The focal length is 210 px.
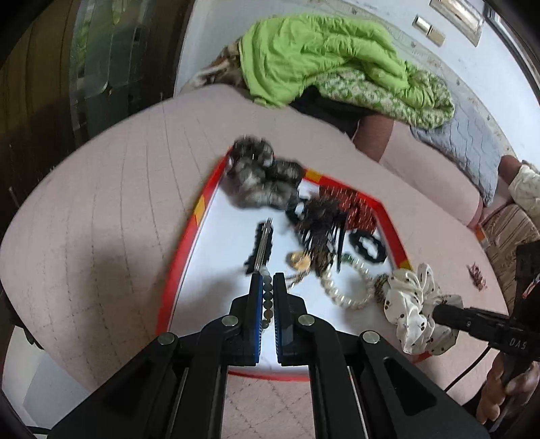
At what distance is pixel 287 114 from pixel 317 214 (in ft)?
1.480

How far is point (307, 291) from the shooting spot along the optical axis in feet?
0.597

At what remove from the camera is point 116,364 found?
96 millimetres

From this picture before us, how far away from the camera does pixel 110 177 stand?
0.201 m

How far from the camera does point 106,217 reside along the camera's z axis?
16.6cm

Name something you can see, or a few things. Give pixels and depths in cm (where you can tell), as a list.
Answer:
- white cherry-print scrunchie [412, 301]: 14.8 cm
- grey pillow [466, 142]
- grey bead bracelet [268, 301]
- pearl bracelet [344, 290]
- grey furry scrunchie [257, 176]: 21.6 cm
- green quilt [321, 57]: 47.2 cm

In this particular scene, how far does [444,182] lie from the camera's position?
596mm

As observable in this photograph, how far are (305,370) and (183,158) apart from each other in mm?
288

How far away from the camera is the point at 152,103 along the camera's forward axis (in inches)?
28.11

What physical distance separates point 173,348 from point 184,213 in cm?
16.1

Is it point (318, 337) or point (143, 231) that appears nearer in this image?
point (318, 337)

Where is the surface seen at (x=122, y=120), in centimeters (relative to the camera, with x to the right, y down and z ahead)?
(-58.3, -42.6, 59.7)

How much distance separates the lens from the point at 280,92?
1.654 ft

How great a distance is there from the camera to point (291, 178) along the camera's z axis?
8.75 inches

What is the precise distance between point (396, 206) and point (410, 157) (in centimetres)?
33.4

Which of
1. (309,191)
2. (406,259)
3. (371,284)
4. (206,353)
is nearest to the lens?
(206,353)

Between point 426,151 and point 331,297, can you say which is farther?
point 426,151

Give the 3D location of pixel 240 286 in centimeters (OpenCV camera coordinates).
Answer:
(-2.3, 5.0, 16.6)
